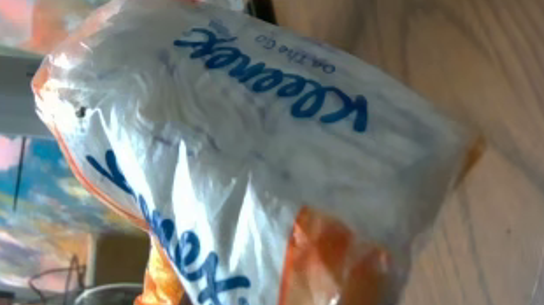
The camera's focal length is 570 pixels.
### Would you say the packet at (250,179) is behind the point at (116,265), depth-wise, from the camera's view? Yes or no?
No

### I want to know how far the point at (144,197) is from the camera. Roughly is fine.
8 cm

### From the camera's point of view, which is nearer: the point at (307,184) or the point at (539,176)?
The point at (307,184)

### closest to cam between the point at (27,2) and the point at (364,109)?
The point at (364,109)

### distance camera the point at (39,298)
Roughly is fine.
162 cm

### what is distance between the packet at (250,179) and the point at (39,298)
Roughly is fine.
173 cm

